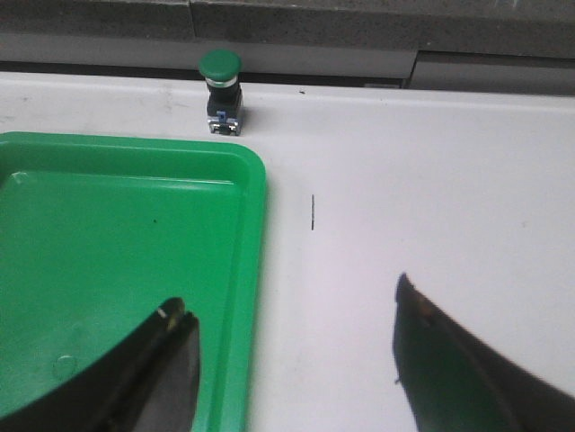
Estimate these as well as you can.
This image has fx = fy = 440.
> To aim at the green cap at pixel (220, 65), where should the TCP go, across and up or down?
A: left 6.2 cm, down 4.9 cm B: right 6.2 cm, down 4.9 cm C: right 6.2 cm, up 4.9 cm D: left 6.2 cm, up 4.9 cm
D: left 6.2 cm, up 4.9 cm
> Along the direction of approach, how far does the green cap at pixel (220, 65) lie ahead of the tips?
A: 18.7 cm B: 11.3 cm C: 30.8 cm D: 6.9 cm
C: 30.8 cm
